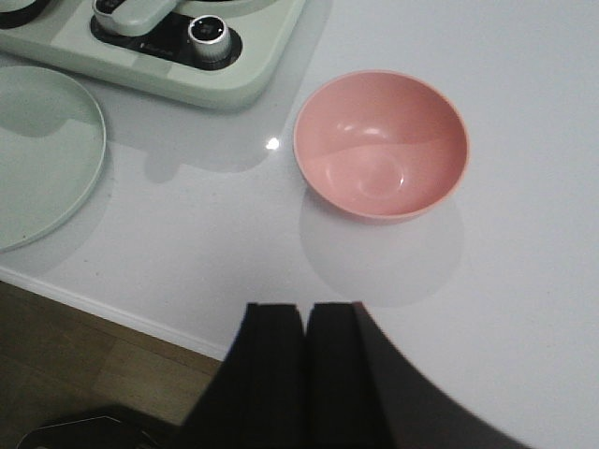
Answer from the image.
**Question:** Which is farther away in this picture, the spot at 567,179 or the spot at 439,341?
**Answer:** The spot at 567,179

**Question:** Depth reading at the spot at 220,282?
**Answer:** 36.6 centimetres

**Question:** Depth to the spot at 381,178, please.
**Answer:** 39.5 centimetres

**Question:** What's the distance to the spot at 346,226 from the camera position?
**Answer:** 38.7 centimetres

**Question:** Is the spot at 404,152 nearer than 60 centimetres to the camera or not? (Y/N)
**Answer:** Y

